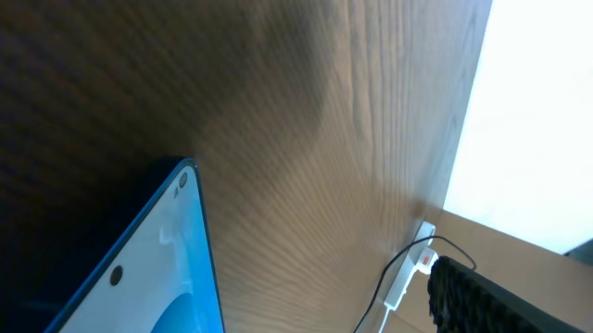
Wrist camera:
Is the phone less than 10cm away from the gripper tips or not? Yes.
